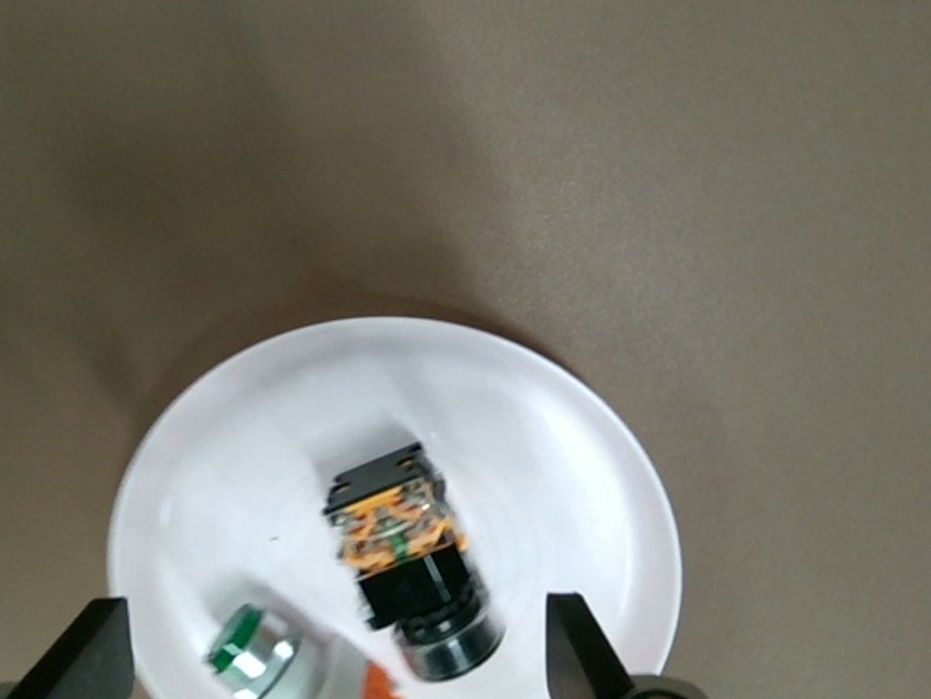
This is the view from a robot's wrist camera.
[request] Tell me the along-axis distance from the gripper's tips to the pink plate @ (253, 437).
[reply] roughly 6.6 cm
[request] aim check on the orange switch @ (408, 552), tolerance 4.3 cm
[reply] yes
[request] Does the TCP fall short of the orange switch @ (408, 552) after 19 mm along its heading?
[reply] yes
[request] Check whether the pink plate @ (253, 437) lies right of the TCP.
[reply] no
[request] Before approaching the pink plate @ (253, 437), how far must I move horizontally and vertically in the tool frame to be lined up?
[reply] 3.1 cm left / 2.4 cm up
